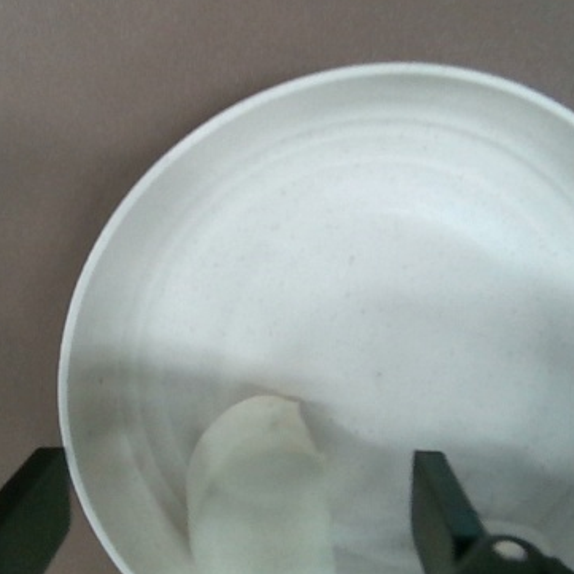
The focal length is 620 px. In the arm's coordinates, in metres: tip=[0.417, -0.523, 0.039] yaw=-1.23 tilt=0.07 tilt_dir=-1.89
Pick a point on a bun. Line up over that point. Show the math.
Bun: at (259, 528)
Spot straight below the gripper: (240, 453)
Offset right in the picture: about 0.005 m
Offset up in the picture: about -0.018 m
Picture right, in the arm's axes = (cos(yaw), sin(yaw)) = (cos(-1.23), sin(-1.23)) = (0.334, -0.942)
Picture up, in the arm's axes = (-sin(yaw), cos(yaw)) = (0.942, 0.334)
Move = offset right * picture right + offset up * picture up = 0.005 * (0.334, -0.942) + (-0.018) * (0.942, 0.334) = (-0.015, -0.011) m
New position = tip + move = (0.417, -0.523) + (-0.015, -0.011) = (0.402, -0.534) m
Length of the move = sqrt((-0.015)^2 + (-0.011)^2) = 0.019 m
Already lined up (within 0.02 m)? 0.019 < 0.02, so yes
